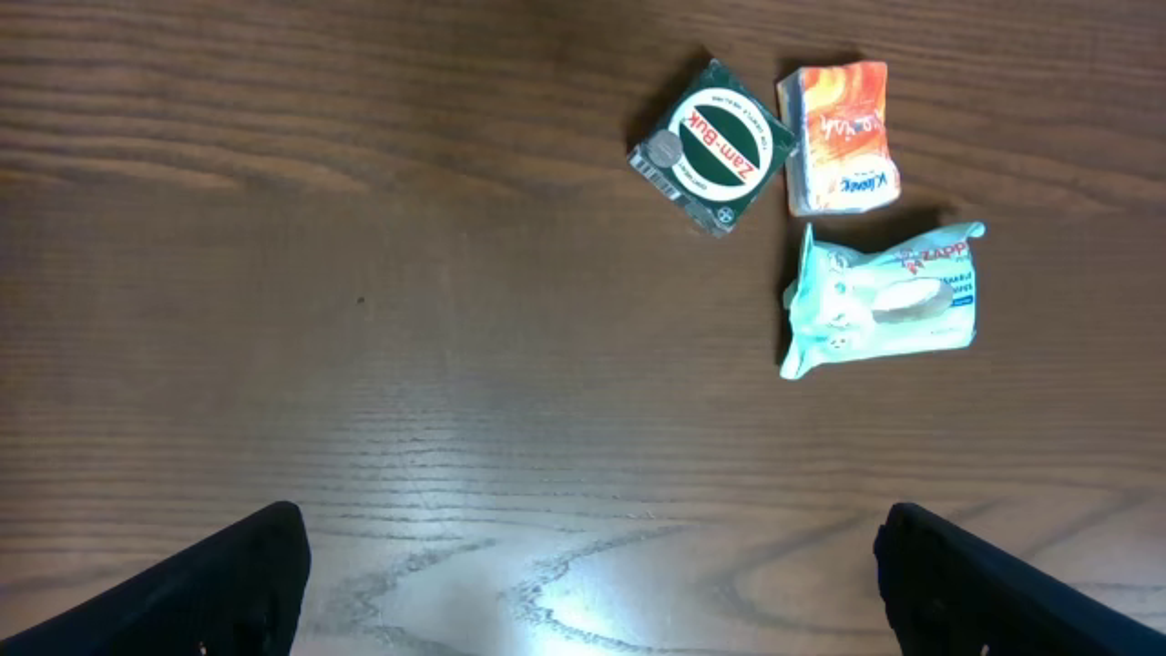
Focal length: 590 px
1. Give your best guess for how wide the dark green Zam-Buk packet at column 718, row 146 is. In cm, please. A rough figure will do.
6
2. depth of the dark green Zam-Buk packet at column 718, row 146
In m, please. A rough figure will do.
0.30
